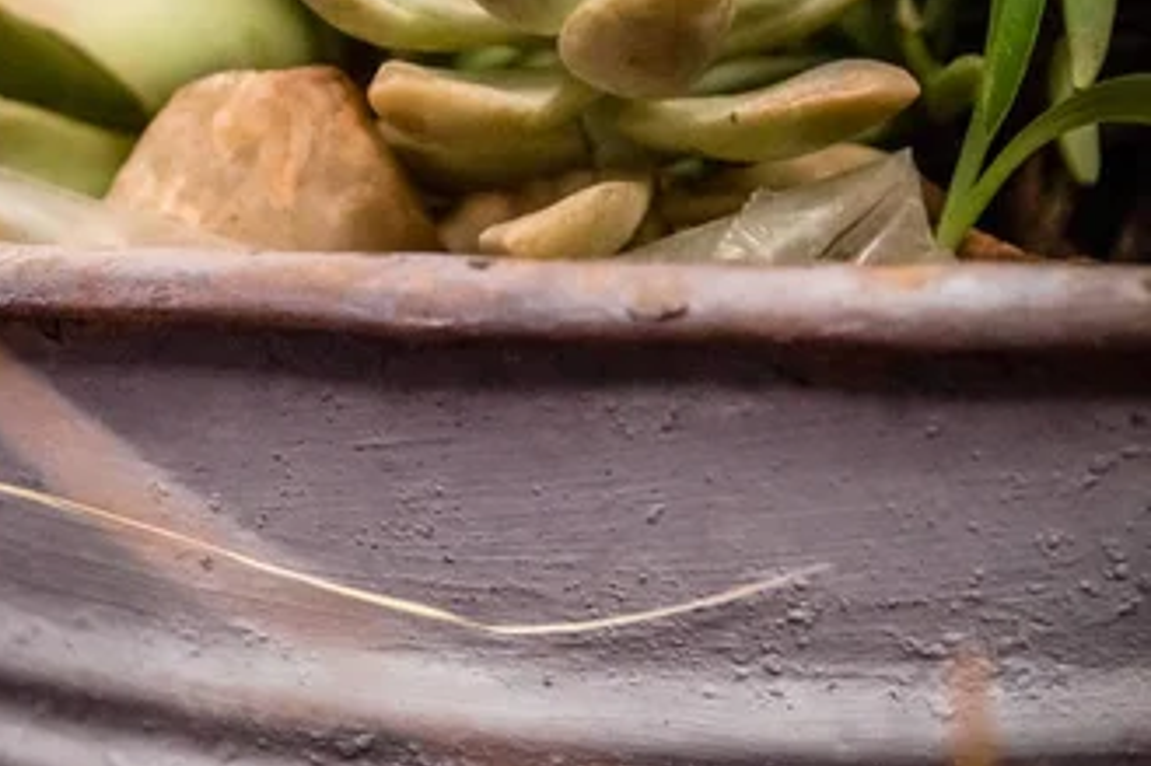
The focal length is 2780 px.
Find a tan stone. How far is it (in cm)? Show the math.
Pixel: (274, 166)
Edges: (138, 141), (418, 201)
Size in pixels = sqrt((418 - 138)^2 + (201 - 141)^2) = 286 px
Real size ≈ 3.6 cm
Depth = focal length * real size / size in pixels = 2780 * 3.6 / 286 = 35.0 cm
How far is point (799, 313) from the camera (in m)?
0.28
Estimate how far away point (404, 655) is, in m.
0.30
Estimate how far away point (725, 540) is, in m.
0.29
